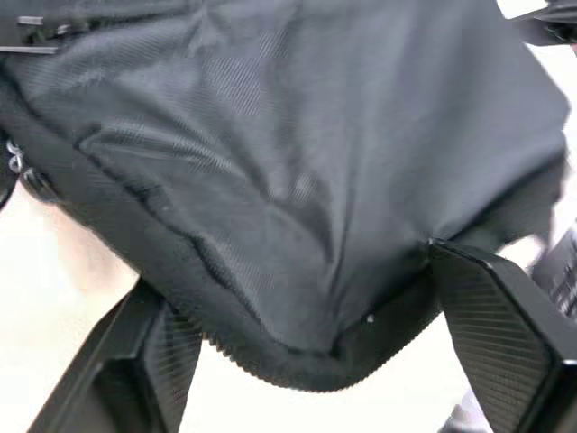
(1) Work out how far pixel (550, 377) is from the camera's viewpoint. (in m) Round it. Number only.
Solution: 0.06
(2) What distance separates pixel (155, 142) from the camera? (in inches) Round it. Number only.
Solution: 3
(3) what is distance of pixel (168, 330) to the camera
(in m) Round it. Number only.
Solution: 0.07
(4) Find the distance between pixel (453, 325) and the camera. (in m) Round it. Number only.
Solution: 0.09
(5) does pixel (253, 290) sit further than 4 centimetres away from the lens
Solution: yes
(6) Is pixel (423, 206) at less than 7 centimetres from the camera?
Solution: no
